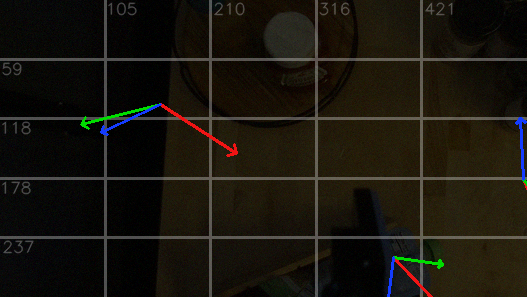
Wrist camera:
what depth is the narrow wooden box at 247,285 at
~53.9 cm

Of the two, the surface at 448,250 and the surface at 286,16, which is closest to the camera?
the surface at 286,16

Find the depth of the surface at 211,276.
~65.5 cm

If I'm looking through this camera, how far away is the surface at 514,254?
~58.0 cm

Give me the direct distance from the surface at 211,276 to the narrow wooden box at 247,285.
~12.9 cm

